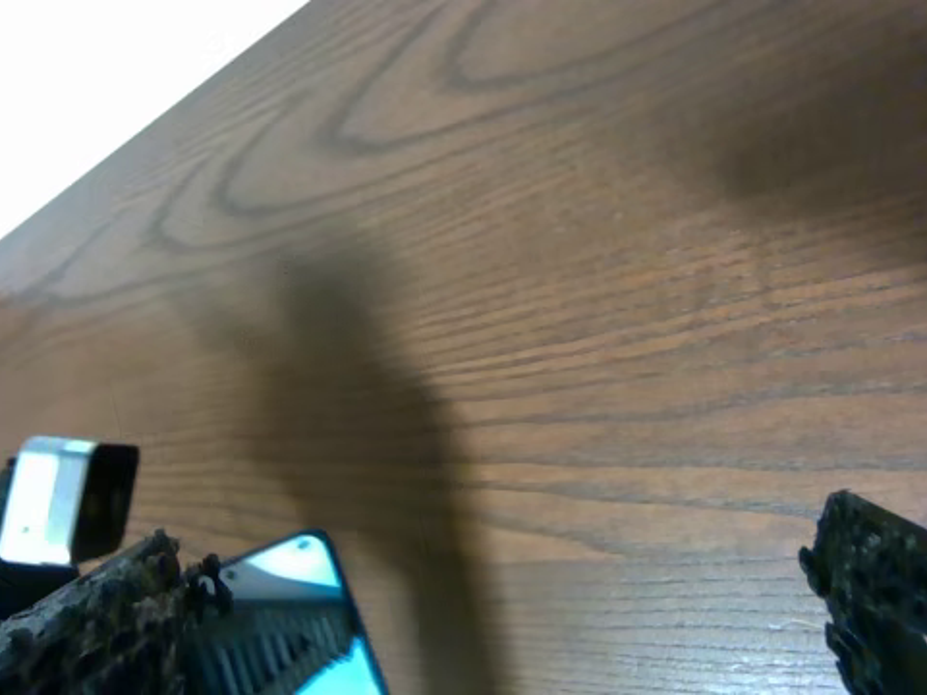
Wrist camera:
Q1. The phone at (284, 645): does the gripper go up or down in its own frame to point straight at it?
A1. It's down in the gripper's frame.

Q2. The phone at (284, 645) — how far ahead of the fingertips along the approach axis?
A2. The phone at (284, 645): 8.4 centimeters.

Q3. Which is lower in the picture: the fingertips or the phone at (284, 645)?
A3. The phone at (284, 645) is lower in the picture.

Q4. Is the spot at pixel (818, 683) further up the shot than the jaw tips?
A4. No.

